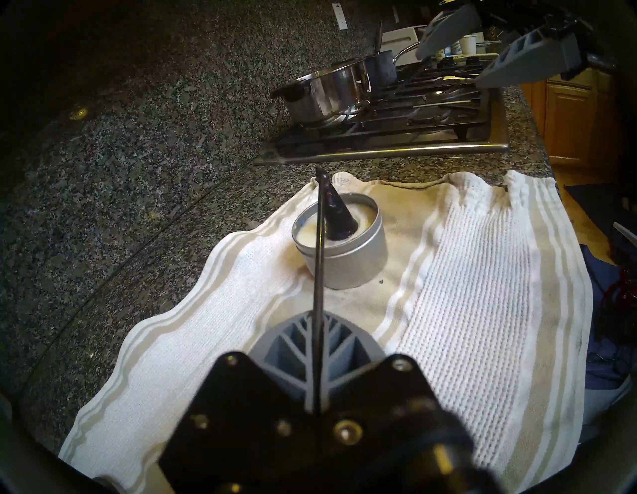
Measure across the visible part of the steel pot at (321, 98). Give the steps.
Actual size ~ 18.5 cm
Edges: (288, 111), (368, 81)
Apparent size = sqrt((368 - 288)**2 + (111 - 81)**2) = 85 px
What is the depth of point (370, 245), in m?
0.193
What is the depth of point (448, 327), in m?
0.158
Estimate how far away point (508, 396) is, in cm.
11.4
